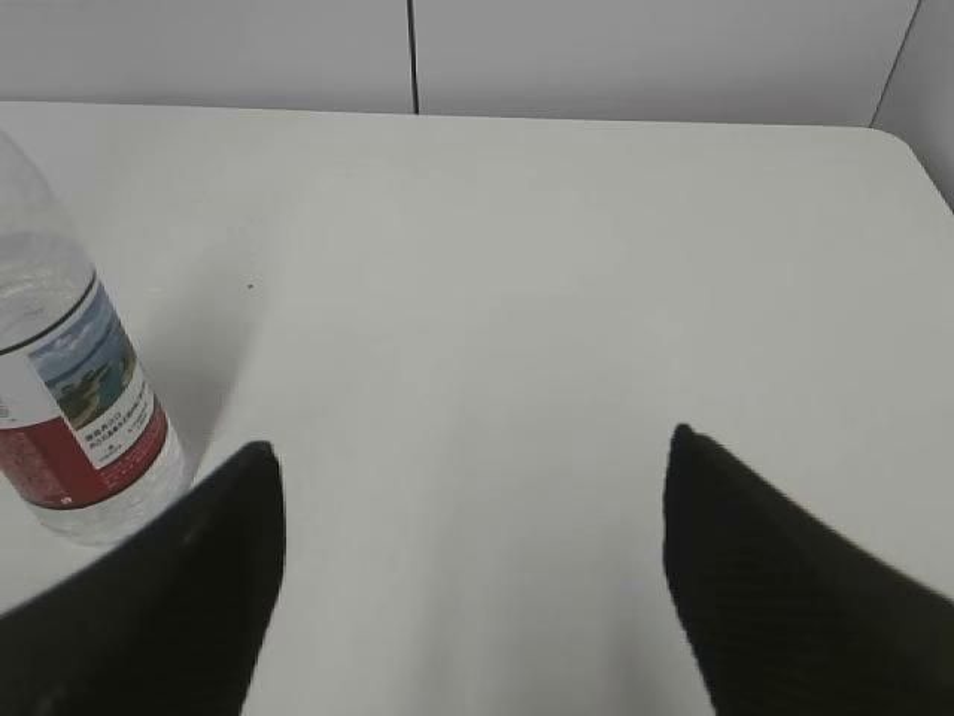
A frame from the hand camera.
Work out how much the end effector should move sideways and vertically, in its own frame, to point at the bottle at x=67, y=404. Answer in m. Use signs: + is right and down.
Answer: [-0.143, 0.060]
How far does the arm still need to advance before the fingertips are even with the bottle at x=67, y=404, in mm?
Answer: 134
